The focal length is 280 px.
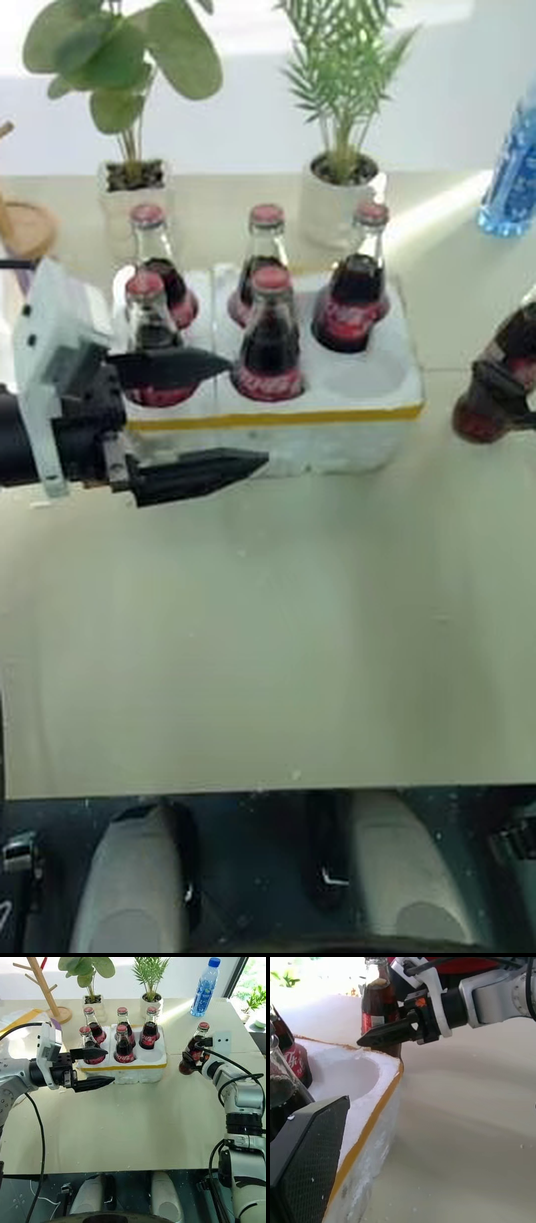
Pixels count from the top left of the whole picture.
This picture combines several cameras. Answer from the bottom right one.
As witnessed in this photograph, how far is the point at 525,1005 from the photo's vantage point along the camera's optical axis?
0.292 m

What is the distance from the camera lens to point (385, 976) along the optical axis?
311 mm

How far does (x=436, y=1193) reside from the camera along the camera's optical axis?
266 mm

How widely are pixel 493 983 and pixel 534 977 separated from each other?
0.042 metres

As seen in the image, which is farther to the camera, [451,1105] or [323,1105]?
[451,1105]

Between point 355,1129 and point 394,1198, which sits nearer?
point 355,1129

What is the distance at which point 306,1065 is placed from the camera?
0.923 feet

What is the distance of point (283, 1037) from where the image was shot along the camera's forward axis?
0.259 m

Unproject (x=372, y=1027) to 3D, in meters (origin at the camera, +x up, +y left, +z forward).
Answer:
(0.075, 0.037, 0.337)

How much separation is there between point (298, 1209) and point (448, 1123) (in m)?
0.284

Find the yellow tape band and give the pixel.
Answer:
(368, 1123)

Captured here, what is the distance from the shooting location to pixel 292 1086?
0.578ft

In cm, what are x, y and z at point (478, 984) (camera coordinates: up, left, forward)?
(11.9, -8.5, 30.5)

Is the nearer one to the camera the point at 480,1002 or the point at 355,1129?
the point at 355,1129

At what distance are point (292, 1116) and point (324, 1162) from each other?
0.052ft

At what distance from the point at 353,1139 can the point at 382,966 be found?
0.206m

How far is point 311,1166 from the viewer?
0.232 feet

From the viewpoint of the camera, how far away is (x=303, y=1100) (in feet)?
0.600
